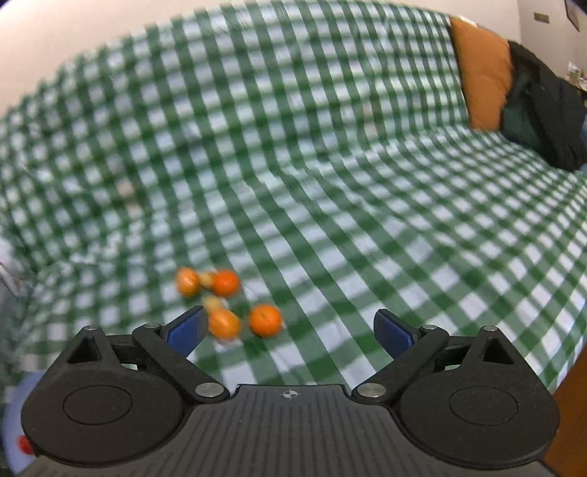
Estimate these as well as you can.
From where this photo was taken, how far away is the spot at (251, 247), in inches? 17.1 inches
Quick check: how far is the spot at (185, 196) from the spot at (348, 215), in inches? 14.2 inches
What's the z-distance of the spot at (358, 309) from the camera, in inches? 12.7 inches
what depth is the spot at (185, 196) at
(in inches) 22.8 inches
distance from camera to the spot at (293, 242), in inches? 17.0 inches
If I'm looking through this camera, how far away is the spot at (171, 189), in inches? 22.1 inches
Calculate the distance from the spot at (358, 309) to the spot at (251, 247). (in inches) 7.8 inches
